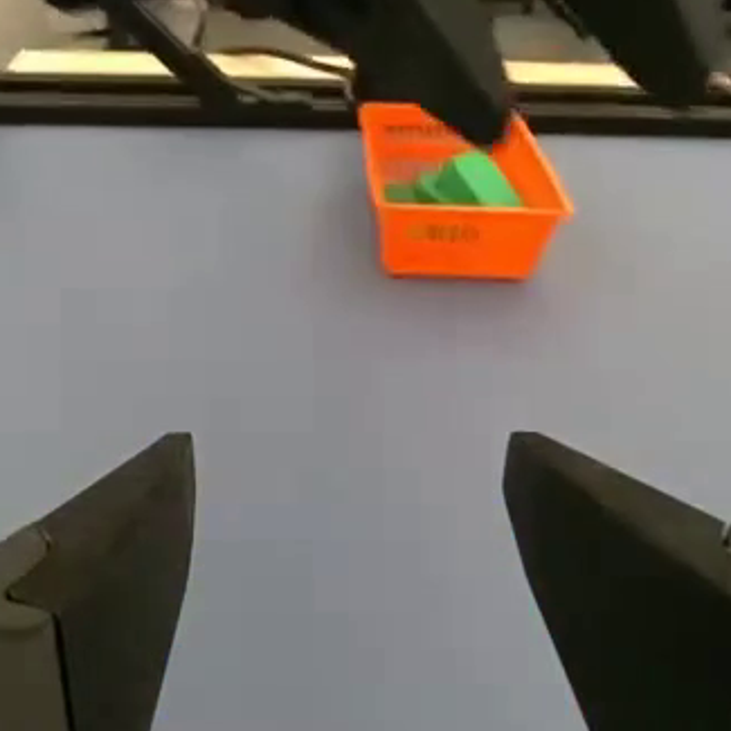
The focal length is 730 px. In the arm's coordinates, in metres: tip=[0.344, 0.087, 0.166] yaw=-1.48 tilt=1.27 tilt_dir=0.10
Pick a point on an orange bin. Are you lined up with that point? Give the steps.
Orange bin: at (453, 246)
Going straight down, the gripper lands: below the image
Error right in the image ≈ 0.088 m
Error up in the image ≈ 0.299 m
Image right, in the arm's axes = (cos(yaw), sin(yaw)) = (cos(-1.48), sin(-1.48)) = (0.091, -0.996)
Image up, in the arm's axes = (-sin(yaw), cos(yaw)) = (0.996, 0.091)
Move = error right × image right + error up × image up = 0.088 × (0.091, -0.996) + 0.299 × (0.996, 0.091) = (0.306, -0.060) m
Target = tip + move = (0.344, 0.087) + (0.306, -0.060) = (0.650, 0.027) m
Distance to move = √(0.306² + (-0.060)²) = 0.312 m
Lined up (within 0.02 m)? 0.312 ≥ 0.02, so no
